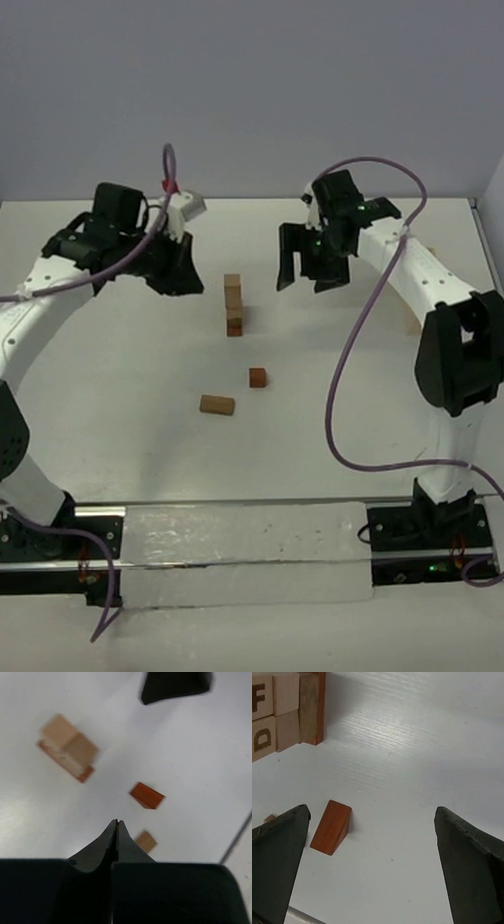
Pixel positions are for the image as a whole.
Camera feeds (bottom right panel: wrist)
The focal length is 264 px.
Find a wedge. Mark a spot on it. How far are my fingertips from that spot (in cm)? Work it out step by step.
Where the fingertips would meet: pixel (370, 811), depth ≈ 14.9 cm
Wedge: pixel (331, 827), depth ≈ 30.7 cm
Ahead = object depth - fingertip depth = 30.7 - 14.9 = 15.8 cm
Right of the fingertips ≈ -5.2 cm
Down from the fingertips ≈ 3.8 cm
Straight-line distance = √(ahead² + right² + down²) = √(15.8² + (-5.2)² + 3.8²) = 17.1 cm
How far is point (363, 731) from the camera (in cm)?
26.4
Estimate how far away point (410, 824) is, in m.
0.293
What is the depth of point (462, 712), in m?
0.224
